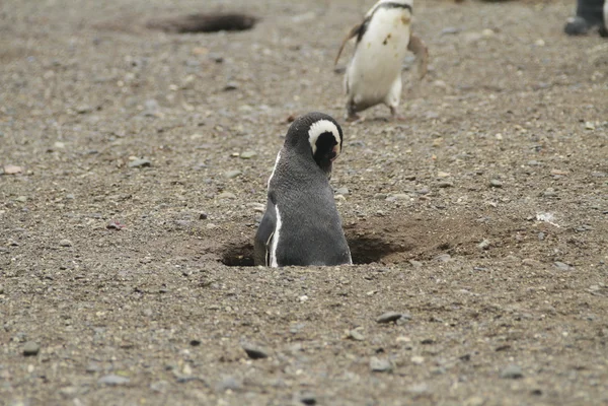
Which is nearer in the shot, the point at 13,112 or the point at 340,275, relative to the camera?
the point at 340,275

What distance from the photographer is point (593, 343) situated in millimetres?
5574

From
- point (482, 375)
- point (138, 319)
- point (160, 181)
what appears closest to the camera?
point (482, 375)

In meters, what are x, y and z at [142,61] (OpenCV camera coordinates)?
(-1.42, -1.24, 15.27)

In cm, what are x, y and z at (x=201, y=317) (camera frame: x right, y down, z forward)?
(-36, 40, 616)

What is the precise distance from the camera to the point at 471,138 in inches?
423

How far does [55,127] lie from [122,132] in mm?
831

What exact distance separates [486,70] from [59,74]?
3.79 m

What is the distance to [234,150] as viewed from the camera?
36.0 feet

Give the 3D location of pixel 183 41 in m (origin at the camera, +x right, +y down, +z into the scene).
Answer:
(-1.13, -1.52, 16.42)

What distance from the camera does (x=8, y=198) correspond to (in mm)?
9641

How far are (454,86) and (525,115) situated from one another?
199cm

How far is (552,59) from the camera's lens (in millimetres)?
14141

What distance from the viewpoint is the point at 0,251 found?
7.77 meters

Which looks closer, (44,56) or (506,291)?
(506,291)

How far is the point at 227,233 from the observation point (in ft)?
27.5

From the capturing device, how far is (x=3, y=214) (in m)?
9.05

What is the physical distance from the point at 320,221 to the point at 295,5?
39.5 ft

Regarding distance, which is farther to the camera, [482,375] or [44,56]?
[44,56]

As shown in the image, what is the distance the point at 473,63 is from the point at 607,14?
1.24m

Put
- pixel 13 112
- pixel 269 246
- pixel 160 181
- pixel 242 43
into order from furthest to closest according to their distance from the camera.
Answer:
pixel 242 43 > pixel 13 112 > pixel 160 181 > pixel 269 246

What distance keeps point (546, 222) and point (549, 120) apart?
3.34 meters

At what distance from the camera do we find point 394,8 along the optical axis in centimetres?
1189
